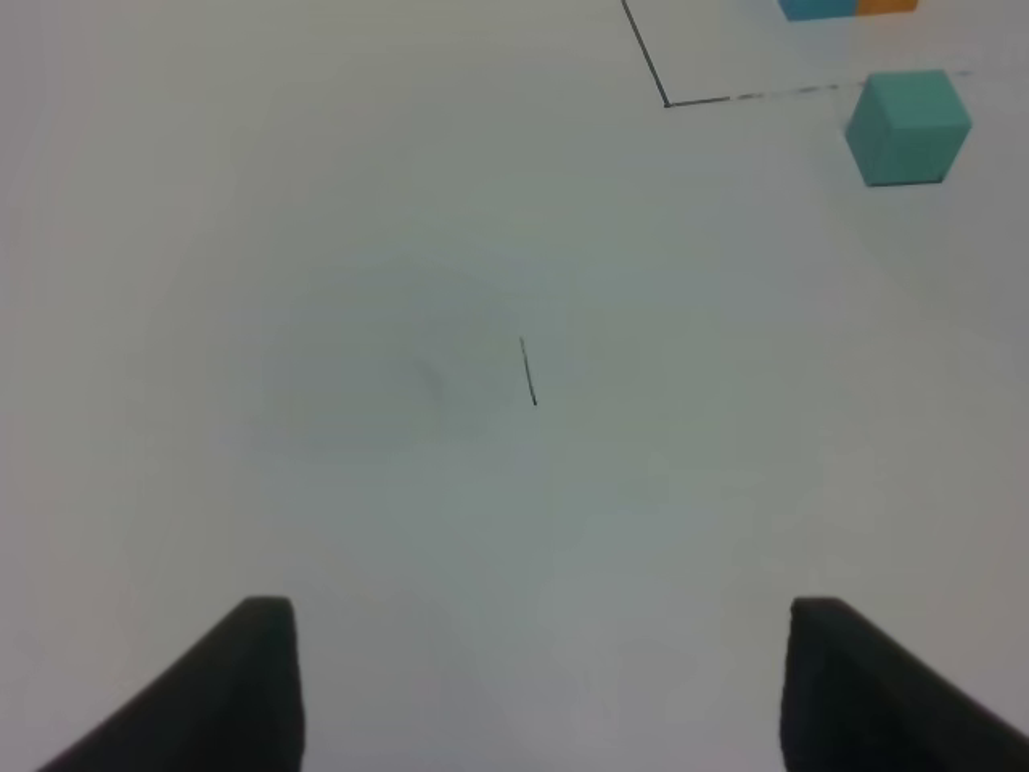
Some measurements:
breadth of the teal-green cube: 5.6 cm
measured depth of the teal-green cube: 43.6 cm
